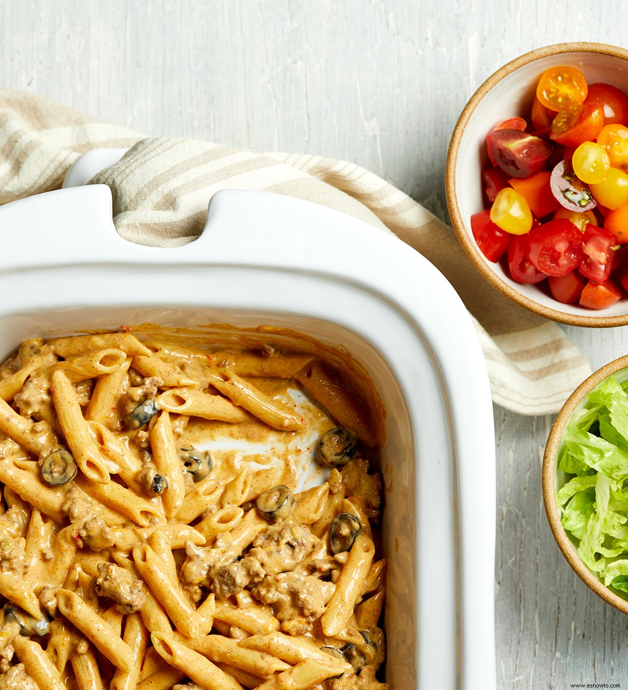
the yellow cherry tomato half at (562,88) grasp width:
2.1 cm.
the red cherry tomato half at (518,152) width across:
1.9 cm.
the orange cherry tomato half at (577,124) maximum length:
2.5 cm.
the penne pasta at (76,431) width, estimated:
1.0 cm.
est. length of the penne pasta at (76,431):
4.6 cm.
